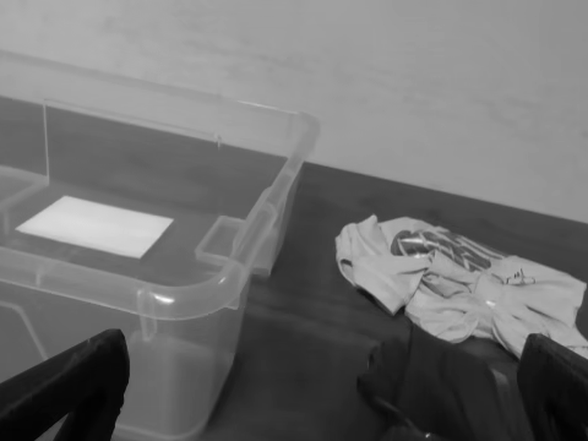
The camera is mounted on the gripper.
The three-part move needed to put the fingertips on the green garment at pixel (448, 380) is 7.7 cm to the right, 11.8 cm down and 10.7 cm forward.
